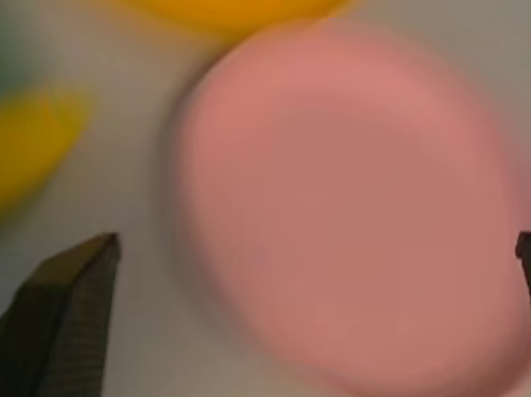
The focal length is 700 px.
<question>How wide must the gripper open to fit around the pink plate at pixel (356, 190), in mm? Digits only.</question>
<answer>189</answer>
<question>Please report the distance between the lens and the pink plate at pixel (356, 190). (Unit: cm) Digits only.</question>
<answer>32.4</answer>
